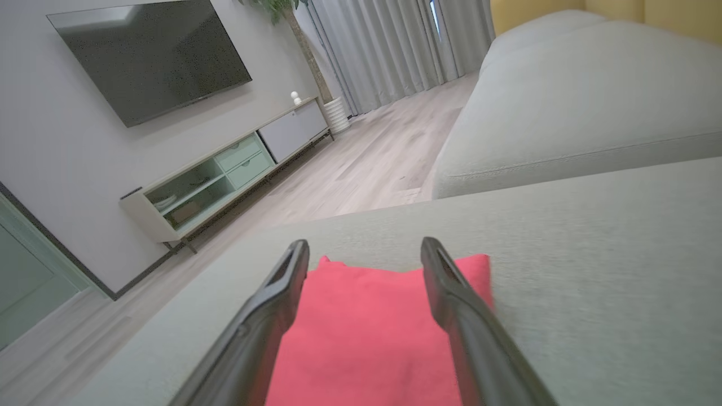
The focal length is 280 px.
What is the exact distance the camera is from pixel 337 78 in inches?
145.13

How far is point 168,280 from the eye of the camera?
5.248ft

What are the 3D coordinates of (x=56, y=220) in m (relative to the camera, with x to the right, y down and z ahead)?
(-1.688, -0.026, 1.458)

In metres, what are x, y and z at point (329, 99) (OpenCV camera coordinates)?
(-0.372, -1.475, 3.241)

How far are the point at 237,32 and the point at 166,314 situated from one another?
2.951 meters

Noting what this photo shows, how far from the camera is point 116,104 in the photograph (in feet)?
5.461

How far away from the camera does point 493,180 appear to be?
0.472 m

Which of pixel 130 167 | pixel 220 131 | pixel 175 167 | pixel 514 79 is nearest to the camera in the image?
pixel 514 79

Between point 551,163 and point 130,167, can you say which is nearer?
point 551,163

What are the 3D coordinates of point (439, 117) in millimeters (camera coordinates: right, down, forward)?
(587, -811, 2079)

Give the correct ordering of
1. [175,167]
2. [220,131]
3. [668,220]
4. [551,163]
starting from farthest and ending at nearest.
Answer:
[220,131] > [175,167] > [551,163] > [668,220]

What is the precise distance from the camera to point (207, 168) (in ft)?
6.677

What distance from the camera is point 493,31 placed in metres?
2.739

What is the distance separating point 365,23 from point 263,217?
107.95 inches

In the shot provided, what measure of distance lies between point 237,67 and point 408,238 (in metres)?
2.744

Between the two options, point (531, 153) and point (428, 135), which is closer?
point (531, 153)

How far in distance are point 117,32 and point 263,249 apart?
2.236 meters

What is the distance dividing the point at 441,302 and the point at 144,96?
2.410 m

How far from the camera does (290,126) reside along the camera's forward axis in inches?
100.26

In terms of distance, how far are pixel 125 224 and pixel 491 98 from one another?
2.119 m

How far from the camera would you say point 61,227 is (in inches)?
58.00

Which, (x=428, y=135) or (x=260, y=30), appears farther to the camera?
(x=260, y=30)

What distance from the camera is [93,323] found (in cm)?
155.0
